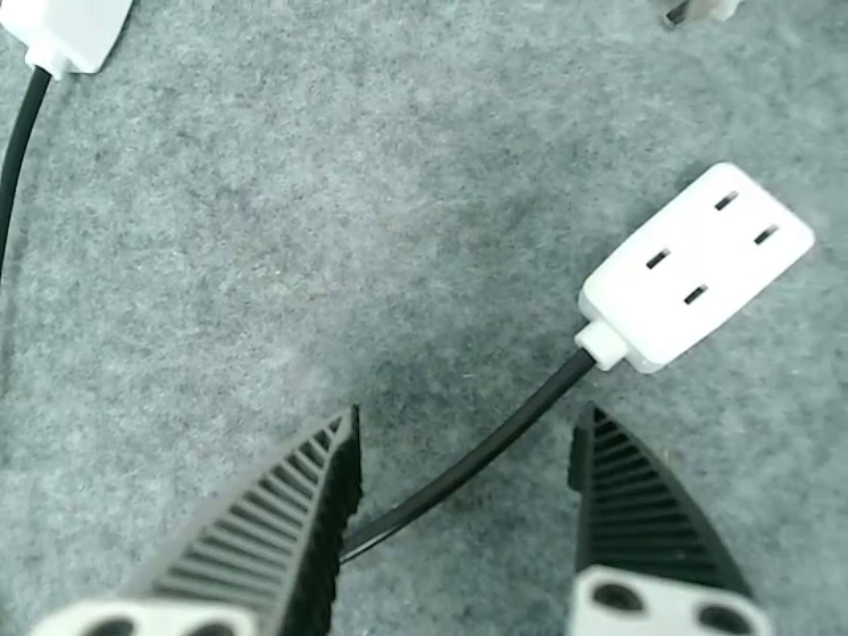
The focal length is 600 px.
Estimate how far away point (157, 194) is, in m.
0.198
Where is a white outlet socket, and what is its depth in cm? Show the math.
Location: (696, 265)
Endpoints: (616, 331), (772, 197)
Span in pixels = √((772 − 616)² + (331 − 197)²) = 206 px
True span ≈ 4.9 cm
Depth = focal length × true span ÷ span in pixels = 600 × 4.9 ÷ 206 = 14.3 cm
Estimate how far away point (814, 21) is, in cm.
18.0
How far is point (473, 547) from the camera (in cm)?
15.5
